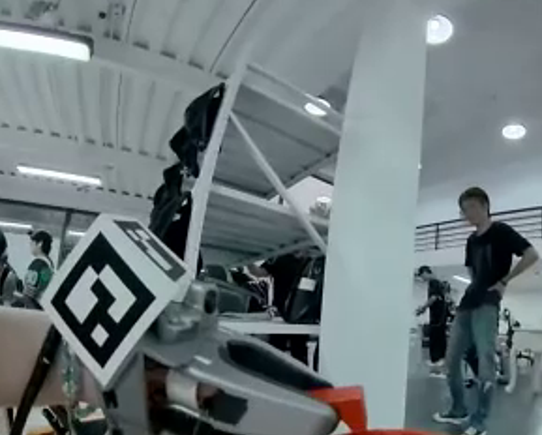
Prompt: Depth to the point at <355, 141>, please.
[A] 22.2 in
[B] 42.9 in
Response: B

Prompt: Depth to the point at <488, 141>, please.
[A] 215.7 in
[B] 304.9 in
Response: A

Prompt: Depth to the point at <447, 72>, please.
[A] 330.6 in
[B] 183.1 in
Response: B

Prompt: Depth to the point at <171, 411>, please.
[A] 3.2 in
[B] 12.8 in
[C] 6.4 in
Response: C

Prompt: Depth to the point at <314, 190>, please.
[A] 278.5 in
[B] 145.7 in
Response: A

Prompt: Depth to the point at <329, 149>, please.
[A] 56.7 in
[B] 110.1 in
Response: A

